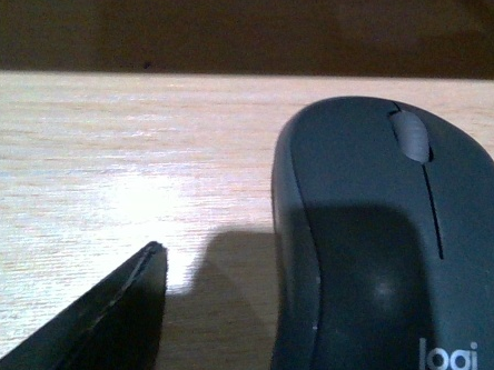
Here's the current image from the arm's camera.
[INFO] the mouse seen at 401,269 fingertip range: 2.1cm.
